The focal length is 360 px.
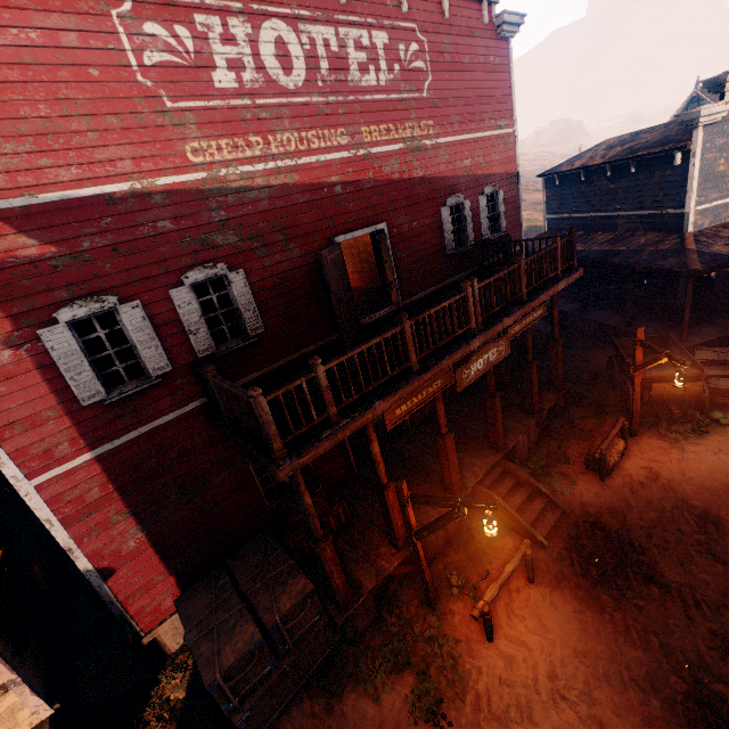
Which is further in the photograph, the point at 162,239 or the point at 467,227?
the point at 467,227

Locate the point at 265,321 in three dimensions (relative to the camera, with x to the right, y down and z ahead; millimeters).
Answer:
(-2179, -945, 8062)

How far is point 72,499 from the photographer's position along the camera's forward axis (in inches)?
248

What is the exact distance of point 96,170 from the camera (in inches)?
230

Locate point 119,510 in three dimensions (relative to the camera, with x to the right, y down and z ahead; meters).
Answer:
(-4.57, 2.73, 6.79)

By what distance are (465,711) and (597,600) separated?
3.22m

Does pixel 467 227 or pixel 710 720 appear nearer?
pixel 710 720

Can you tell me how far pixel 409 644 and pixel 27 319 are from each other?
873cm

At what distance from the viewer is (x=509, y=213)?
13.4 m

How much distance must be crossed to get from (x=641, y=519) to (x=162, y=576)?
10.5 metres

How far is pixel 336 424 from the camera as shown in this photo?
5652mm

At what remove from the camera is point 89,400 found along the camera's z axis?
245 inches

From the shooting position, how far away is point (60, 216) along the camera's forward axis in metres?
5.64

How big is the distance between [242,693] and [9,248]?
7.85 m

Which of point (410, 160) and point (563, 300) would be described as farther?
point (563, 300)

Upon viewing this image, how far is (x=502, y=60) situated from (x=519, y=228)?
5319 millimetres

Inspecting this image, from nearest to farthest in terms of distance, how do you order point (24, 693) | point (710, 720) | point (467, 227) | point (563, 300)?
point (710, 720) → point (24, 693) → point (467, 227) → point (563, 300)

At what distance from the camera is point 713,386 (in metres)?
10.9

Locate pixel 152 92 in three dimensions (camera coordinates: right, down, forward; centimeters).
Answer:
(-357, -457, 612)

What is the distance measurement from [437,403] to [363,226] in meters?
4.87

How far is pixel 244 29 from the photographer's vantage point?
6871 millimetres

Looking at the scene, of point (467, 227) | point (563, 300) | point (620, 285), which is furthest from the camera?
point (563, 300)

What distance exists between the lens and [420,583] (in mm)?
8117
